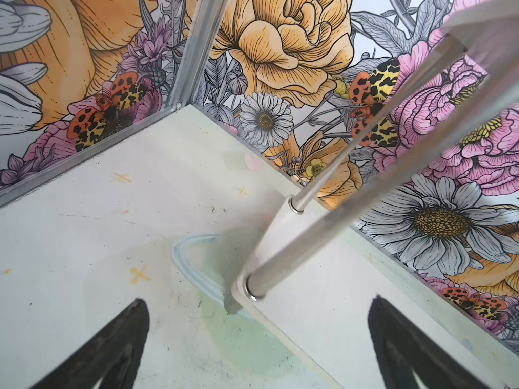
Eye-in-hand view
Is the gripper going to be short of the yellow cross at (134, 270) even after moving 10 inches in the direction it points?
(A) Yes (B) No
(B) No
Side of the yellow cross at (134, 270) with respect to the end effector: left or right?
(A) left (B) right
(A) left
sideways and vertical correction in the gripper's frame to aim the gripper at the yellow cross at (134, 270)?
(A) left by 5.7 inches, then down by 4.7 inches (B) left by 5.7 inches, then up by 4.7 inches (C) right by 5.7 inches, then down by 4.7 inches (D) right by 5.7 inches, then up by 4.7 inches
(A) left by 5.7 inches, then down by 4.7 inches
